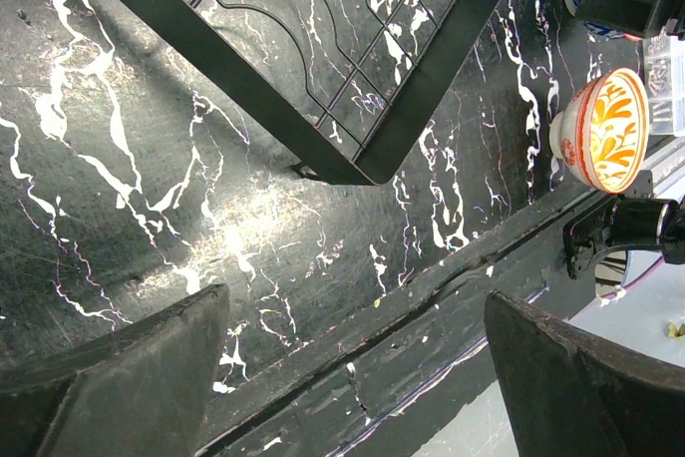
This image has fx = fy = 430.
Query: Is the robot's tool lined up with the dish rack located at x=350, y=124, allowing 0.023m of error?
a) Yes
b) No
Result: b)
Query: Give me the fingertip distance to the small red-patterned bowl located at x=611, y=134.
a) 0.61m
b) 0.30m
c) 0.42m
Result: c)
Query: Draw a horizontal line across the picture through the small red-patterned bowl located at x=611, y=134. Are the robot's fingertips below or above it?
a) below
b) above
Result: a)
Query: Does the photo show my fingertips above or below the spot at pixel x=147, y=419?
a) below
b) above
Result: b)
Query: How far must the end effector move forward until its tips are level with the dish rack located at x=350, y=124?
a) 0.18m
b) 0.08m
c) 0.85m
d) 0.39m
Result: a)
